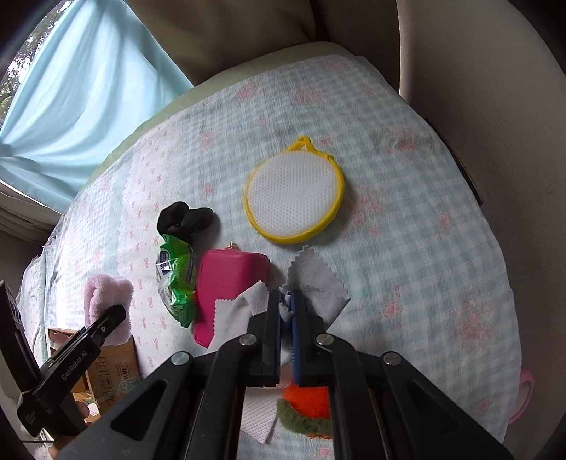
The estimated depth of the grey cloth located at (318, 287) from the camera is 0.13 meters.
For the zip pouch located at (226, 280) versus the surface at (136, 266), the deeper object is the surface at (136, 266).
Given the surface at (382, 346) and the surface at (192, 334), the farther one from the lens is the surface at (192, 334).
Between the grey cloth located at (318, 287) and the zip pouch located at (226, 280), the distance is 0.10 meters.
The surface at (462, 231) is at a depth of 0.16 meters.
The real-world distance between the surface at (136, 266) and the surface at (356, 194) is approximately 0.34 meters.
Judging by eye, the surface at (147, 202) is 0.33 meters from the camera.
From where the picture was taken, the surface at (356, 194) is about 0.21 meters away.
